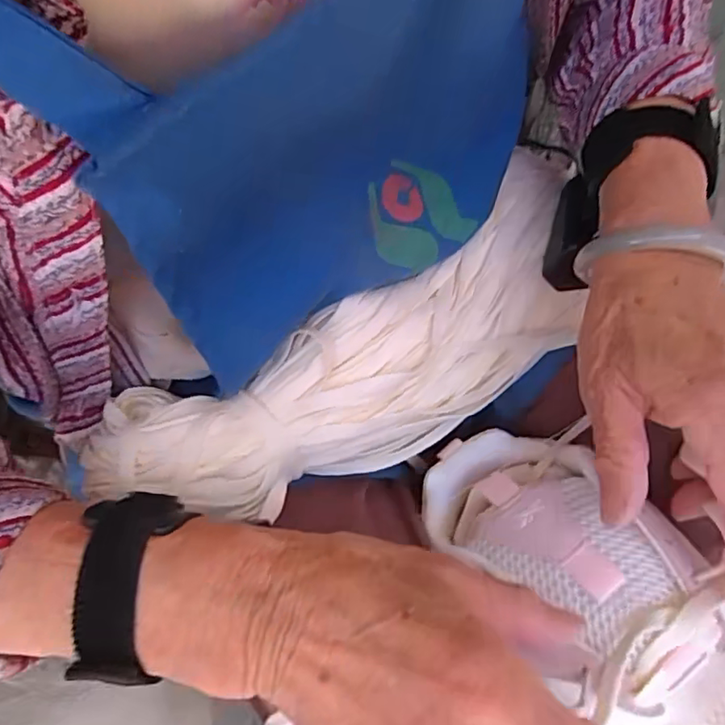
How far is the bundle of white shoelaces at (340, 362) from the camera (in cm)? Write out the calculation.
Opposite edges: (85, 492), (558, 199)
Actual size ≈ 31.0 cm
Apparent size = √((558 − 85)² + (492 − 199)²) = 556 px
Focal length ≈ 580 px
Depth = focal length × actual size ÷ apparent size = 580 × 31.0 ÷ 556 = 32.3 cm
